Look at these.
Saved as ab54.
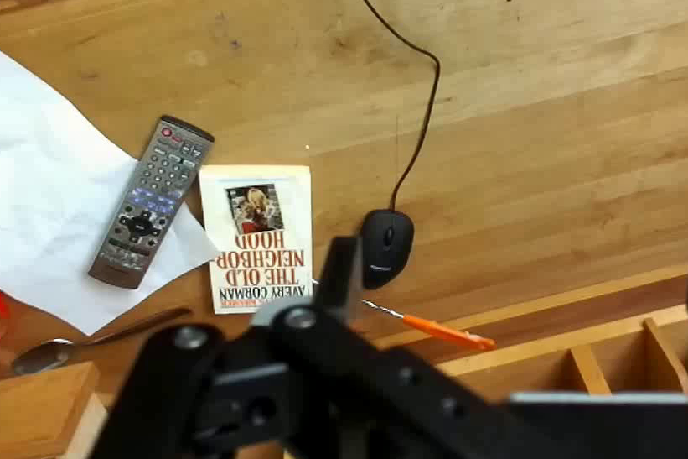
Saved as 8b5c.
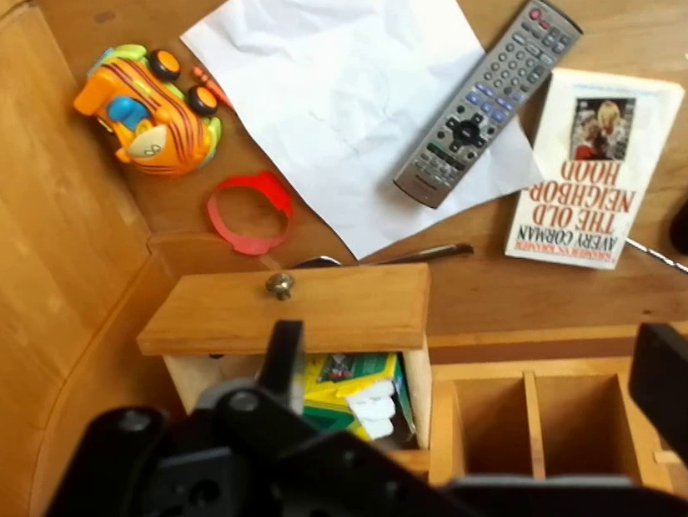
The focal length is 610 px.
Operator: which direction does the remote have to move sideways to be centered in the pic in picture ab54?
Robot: Right
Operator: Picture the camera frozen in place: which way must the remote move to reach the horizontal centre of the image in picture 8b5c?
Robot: Left
